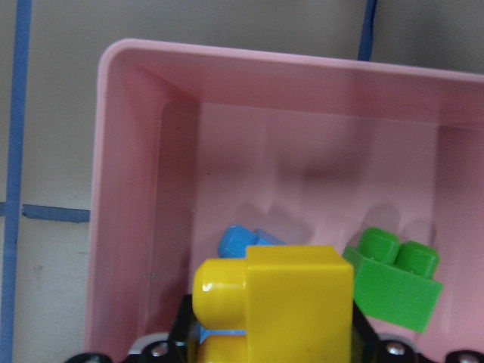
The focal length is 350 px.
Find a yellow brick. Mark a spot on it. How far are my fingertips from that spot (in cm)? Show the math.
Where the fingertips would meet: pixel (271, 308), depth ≈ 16.0 cm
Yellow brick: pixel (280, 302), depth ≈ 13.3 cm
Ahead = object depth − fingertip depth = 13.3 − 16.0 = -2.7 cm
Right of the fingertips ≈ 0.1 cm
Down from the fingertips ≈ -1.2 cm
Total distance = √(ahead² + right² + down²) = √((-2.7)² + 0.1² + (-1.2)²) = 3.0 cm
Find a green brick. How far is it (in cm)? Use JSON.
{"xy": [393, 280], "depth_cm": 23.4}
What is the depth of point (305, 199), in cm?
25.7
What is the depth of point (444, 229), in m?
0.265
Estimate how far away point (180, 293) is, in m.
0.258
